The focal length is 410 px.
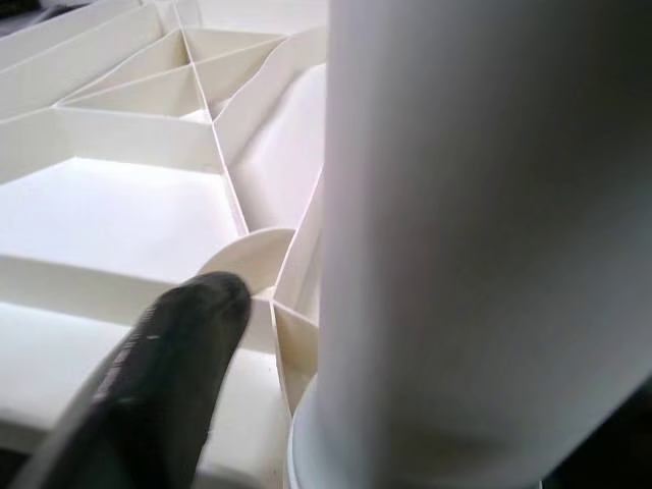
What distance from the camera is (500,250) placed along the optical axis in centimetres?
4.8

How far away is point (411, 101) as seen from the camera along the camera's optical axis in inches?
1.87

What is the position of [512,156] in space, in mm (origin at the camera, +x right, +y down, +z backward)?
(20, -9, -42)

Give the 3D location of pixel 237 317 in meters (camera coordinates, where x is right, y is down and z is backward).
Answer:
(-0.018, 0.016, -0.082)

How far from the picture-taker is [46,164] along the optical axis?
22.5 cm

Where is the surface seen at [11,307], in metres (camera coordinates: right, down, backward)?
(-0.119, 0.026, -0.152)

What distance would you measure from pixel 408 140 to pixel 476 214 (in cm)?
1.2

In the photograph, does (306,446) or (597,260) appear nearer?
(597,260)

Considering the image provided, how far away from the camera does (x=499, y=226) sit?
47mm

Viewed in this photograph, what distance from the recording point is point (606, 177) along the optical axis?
0.041 meters

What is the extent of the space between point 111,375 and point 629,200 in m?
0.066

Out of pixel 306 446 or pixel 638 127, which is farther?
pixel 306 446

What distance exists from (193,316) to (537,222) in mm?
54

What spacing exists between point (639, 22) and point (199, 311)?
0.223ft

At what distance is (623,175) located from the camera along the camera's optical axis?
0.040 metres

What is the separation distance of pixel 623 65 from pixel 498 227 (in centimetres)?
1.9

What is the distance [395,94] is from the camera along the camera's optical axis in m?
0.049

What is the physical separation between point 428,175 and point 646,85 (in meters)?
0.023

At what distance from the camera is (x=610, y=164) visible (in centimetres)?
4.0

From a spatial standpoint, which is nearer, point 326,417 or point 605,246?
point 605,246

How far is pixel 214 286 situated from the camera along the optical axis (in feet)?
0.272
